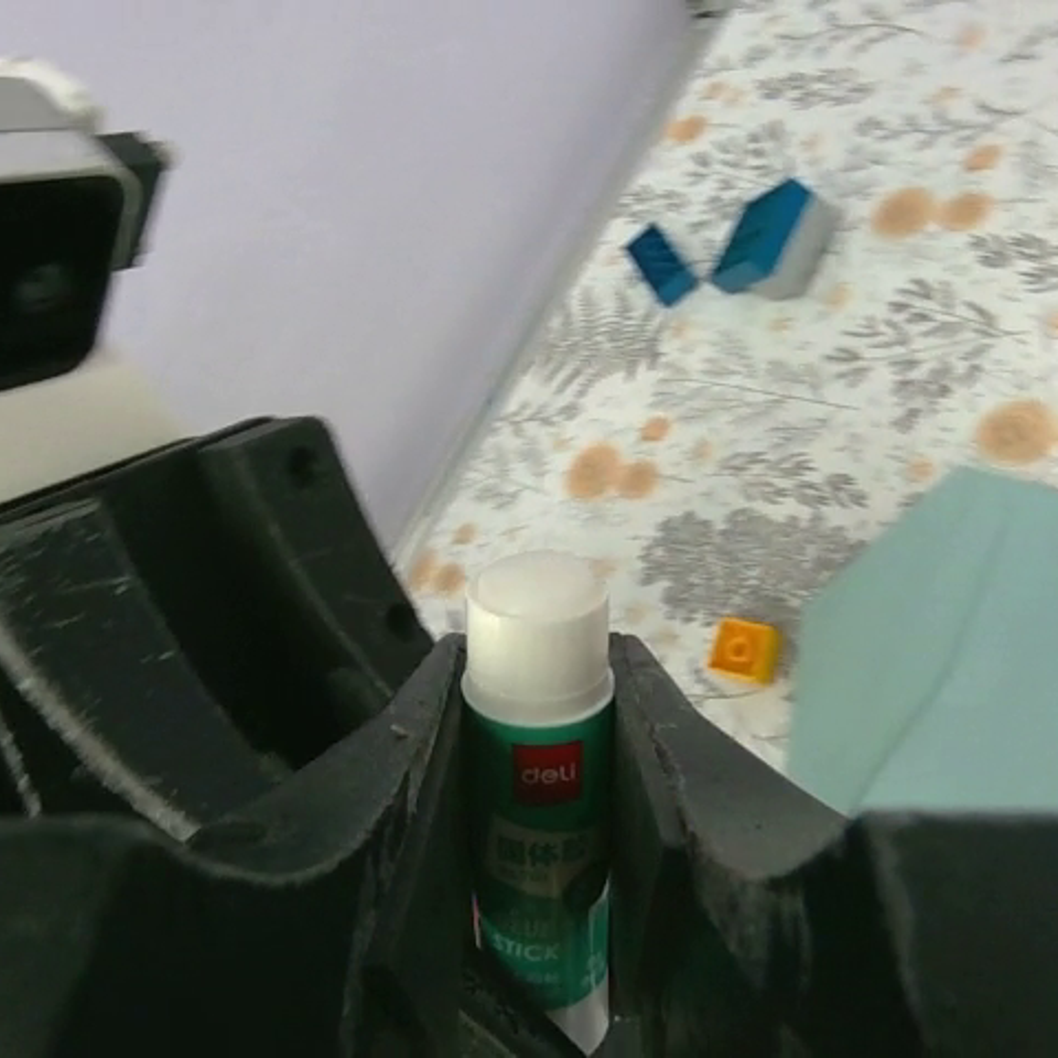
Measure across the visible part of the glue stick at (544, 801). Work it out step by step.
Real span ≈ 1.7 cm
Edges: (472, 804), (608, 799)
Apparent span = √((608 − 472)² + (804 − 799)²) = 136 px
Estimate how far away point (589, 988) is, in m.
0.13
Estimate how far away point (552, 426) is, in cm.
72.8
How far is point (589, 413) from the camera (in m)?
0.71
